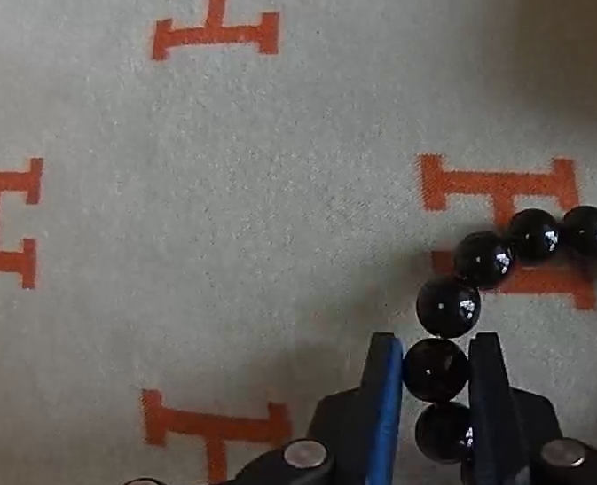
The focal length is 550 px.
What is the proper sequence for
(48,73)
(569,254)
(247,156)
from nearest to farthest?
(569,254)
(247,156)
(48,73)

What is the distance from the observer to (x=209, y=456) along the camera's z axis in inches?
5.80

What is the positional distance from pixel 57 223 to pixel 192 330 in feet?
0.197

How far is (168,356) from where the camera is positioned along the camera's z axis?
0.154 meters

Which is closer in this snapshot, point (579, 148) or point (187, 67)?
point (579, 148)

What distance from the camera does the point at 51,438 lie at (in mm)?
158

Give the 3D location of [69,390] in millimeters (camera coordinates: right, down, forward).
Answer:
(-75, 47, 159)

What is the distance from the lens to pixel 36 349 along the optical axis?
0.164 metres

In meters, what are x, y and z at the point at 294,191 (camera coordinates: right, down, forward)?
(-0.001, -0.014, 0.156)

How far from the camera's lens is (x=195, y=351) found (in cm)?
15.3

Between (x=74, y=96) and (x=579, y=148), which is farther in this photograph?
(x=74, y=96)

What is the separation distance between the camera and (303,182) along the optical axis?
0.155 meters

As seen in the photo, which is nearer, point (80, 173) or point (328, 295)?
point (328, 295)

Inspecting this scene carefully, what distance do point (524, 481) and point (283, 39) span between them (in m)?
0.143

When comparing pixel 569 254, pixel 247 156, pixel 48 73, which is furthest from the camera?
pixel 48 73

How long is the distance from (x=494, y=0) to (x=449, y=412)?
12.7 centimetres

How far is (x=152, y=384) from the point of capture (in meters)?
0.154

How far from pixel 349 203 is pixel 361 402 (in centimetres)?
6.8

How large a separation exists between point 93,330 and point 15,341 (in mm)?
34

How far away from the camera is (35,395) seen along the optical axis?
6.35 inches

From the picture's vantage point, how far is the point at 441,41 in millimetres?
156

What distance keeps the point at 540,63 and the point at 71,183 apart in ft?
0.511

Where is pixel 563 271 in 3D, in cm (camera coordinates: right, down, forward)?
(7.2, 0.9, 13.7)
